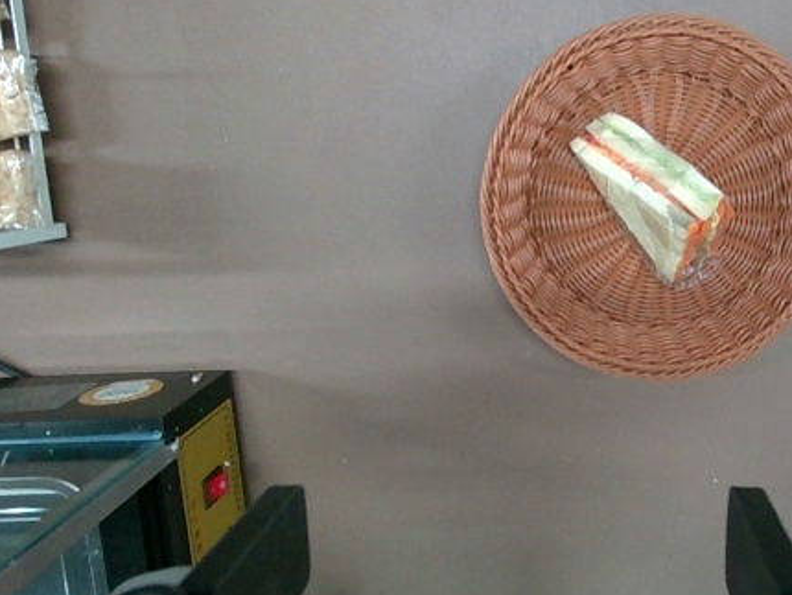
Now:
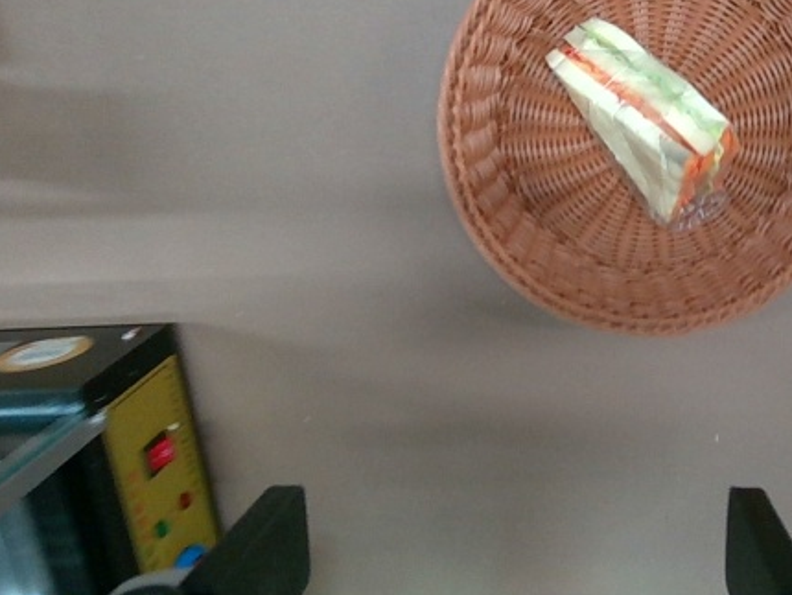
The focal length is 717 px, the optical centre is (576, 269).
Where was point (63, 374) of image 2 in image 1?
[143, 408]
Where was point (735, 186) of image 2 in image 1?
[728, 253]
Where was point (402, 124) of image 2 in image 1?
[445, 198]
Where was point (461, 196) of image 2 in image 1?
[498, 256]
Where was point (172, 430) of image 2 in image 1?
[226, 466]
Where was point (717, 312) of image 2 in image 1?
[715, 360]
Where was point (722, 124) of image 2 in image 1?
[718, 196]
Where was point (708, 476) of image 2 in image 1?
[708, 517]
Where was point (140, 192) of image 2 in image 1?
[215, 253]
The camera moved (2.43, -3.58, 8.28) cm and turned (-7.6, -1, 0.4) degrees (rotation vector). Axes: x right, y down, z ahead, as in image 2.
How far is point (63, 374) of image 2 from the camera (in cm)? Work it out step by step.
Same point in image 1: (143, 408)
Lens distortion: small
With the camera's turn undone = (143, 408) rotated by (7.6, 1, -0.4) degrees = (168, 313)
Shift in x = 168 - 63 = 105 px
Pixels from centre = 168 - 576 = -408 px
Depth = (focal length * move right - pixels from centre * move ahead) / shift = (717 * 2.43 - (-408) * 8.28) / 105 = (1742.31 - (-3378.24)) / 105 = 5120.55 / 105 = 48.8 cm
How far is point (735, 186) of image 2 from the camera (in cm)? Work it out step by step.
Same point in image 1: (728, 253)
Lens distortion: small
With the camera's turn undone = (728, 253) rotated by (7.6, 1, -0.4) degrees = (743, 156)
Shift in y = 156 - 186 = -30 px
Pixels from centre = 156 - 269 = -113 px
Depth = (focal length * move down - pixels from centre * move ahead) / shift = (717 * (-3.58) - (-113) * 8.28) / (-30) = (-2566.86 - (-935.64)) / (-30) = -1631.22 / (-30) = 54.4 cm
